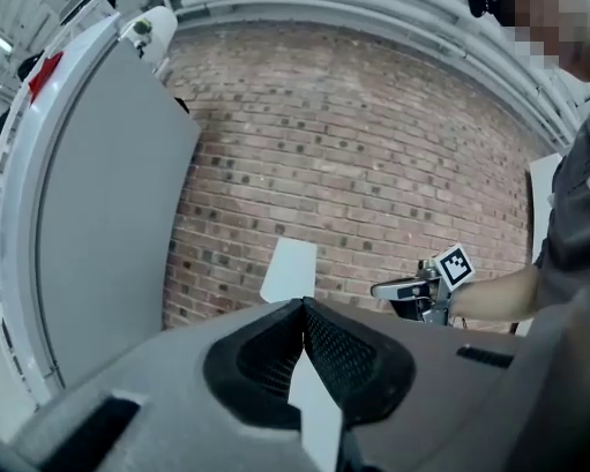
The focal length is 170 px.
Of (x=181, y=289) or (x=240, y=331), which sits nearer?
(x=240, y=331)

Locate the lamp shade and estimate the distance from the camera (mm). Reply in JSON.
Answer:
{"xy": [290, 270], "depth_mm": 460}

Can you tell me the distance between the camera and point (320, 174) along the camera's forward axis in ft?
2.236

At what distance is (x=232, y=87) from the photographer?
2.211 feet

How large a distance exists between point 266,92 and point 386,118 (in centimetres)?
60.1

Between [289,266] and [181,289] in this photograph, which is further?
[181,289]

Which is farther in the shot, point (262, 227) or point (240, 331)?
point (262, 227)

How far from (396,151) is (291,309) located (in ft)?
2.777

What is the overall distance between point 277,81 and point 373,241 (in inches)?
35.25

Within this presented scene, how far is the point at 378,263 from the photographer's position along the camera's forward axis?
2.257 feet

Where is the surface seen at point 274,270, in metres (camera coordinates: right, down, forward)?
(-0.056, 0.095, 0.476)

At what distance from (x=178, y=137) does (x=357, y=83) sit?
877 millimetres

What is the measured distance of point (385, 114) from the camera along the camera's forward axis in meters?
0.664

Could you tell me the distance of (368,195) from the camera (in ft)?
2.231

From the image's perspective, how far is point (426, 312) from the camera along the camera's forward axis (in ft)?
0.918

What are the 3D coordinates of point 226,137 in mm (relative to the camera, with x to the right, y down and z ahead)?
(-312, -440, 683)

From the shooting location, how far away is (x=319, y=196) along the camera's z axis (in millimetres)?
684

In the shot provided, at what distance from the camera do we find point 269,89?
672 millimetres
